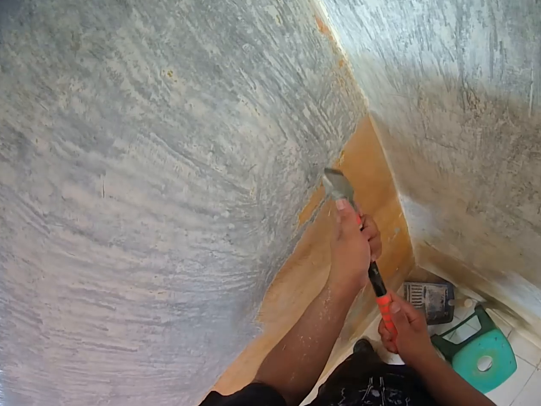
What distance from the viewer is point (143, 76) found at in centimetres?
17.1

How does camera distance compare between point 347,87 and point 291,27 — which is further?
point 347,87

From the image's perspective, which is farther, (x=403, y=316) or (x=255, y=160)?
(x=403, y=316)

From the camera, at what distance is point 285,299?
19.39 inches

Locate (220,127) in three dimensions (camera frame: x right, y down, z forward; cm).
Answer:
(-4.9, -7.1, 24.1)

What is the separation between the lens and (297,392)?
0.335m

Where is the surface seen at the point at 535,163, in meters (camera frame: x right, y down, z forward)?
(0.259, -0.048, 0.161)

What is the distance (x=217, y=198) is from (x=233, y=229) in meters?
0.054

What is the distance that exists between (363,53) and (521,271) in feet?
1.866

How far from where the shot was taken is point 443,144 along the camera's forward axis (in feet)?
0.928

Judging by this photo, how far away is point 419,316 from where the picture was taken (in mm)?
338

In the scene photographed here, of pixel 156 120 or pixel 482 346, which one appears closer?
pixel 156 120

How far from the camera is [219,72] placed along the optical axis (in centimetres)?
21.0

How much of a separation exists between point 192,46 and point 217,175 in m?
0.130

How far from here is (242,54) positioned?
21.3cm

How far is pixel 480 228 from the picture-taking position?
384mm

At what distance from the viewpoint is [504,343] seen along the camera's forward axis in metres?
0.561

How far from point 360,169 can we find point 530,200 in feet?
0.925

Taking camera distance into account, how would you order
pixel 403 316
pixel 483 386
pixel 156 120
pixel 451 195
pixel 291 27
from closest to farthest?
pixel 156 120 < pixel 291 27 < pixel 403 316 < pixel 451 195 < pixel 483 386

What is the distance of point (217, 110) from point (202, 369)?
44.2 centimetres

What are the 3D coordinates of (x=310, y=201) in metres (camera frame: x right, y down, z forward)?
(0.060, -0.002, 0.388)

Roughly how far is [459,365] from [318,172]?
2.984ft

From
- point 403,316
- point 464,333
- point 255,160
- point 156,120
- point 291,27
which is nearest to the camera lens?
point 156,120
